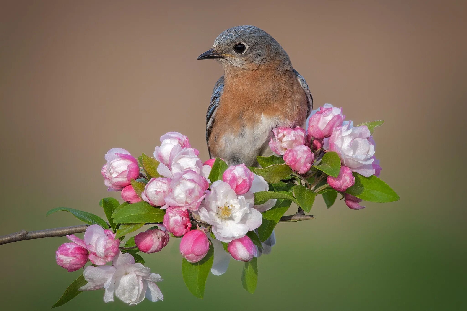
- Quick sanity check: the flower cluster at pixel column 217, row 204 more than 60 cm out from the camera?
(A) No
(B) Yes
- (A) No
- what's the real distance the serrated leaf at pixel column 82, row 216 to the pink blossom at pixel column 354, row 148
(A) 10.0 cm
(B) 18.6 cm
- (B) 18.6 cm
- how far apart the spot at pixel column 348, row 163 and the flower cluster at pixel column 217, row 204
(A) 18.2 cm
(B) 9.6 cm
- (B) 9.6 cm
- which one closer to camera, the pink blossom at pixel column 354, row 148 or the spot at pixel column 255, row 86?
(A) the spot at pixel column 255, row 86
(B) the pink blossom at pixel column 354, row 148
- (B) the pink blossom at pixel column 354, row 148
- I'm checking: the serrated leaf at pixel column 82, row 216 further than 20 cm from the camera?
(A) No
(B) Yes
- (B) Yes
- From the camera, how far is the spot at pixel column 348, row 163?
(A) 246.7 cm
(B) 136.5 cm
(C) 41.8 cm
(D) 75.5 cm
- (C) 41.8 cm
